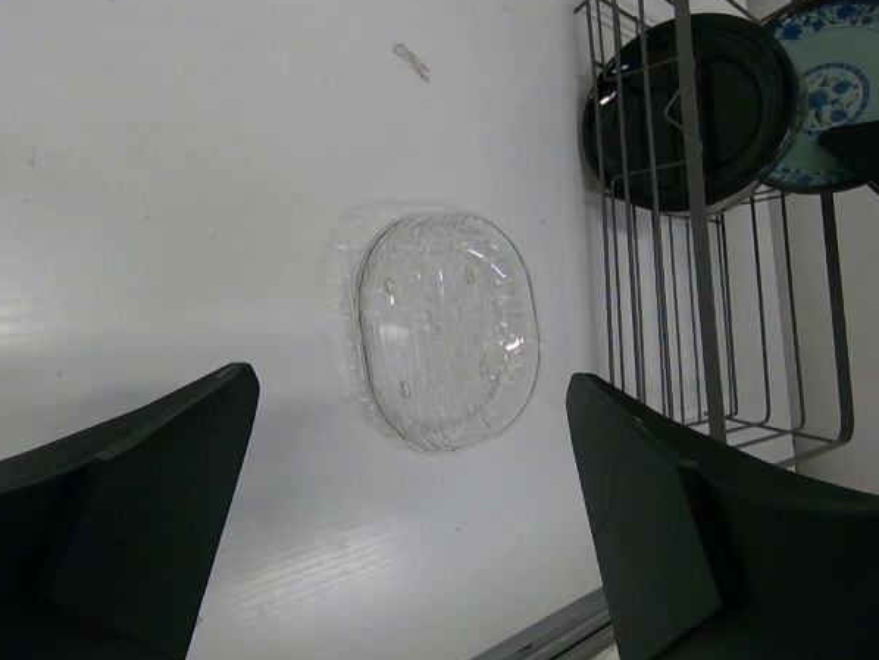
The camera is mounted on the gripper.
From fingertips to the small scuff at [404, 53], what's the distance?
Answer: About 28.3 cm straight-line.
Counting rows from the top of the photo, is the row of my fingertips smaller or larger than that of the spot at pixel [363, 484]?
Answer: The row number is smaller for the fingertips.
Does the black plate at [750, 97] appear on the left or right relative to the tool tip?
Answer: Right.
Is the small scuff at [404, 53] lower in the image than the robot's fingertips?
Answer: No.
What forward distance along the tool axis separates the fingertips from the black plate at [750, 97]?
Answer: That'd be 29.8 cm.
